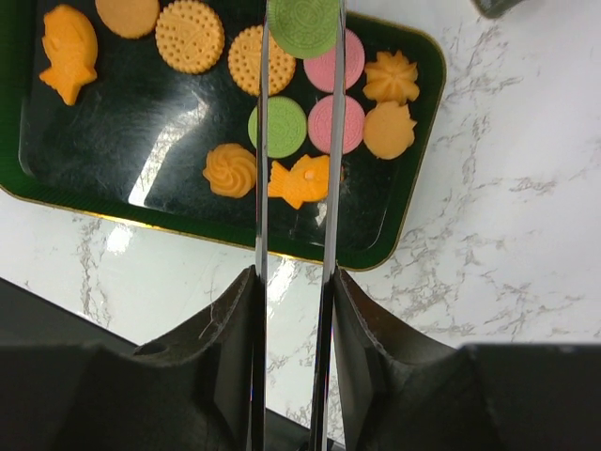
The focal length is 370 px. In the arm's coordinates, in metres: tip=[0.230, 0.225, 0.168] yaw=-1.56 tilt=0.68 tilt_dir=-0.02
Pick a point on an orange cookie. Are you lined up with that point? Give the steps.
Orange cookie: at (191, 37)
Spot straight below the gripper: (290, 216)
Gap right in the image ~ -0.071 m
Gap up in the image ~ 0.132 m
Image right, in the arm's axes = (cos(yaw), sin(yaw)) = (cos(-1.56), sin(-1.56)) = (0.011, -1.000)
Image up, in the arm's axes = (-sin(yaw), cos(yaw)) = (1.000, 0.011)
Move = gap right * image right + gap up * image up = -0.071 * (0.011, -1.000) + 0.132 * (1.000, 0.011) = (0.131, 0.072) m
Goal = tip + move = (0.230, 0.225) + (0.131, 0.072) = (0.361, 0.297) m
Distance to move = sqrt(0.131**2 + 0.072**2) = 0.149 m
Lined up (within 0.02 m)? 0.149 >= 0.02, so no
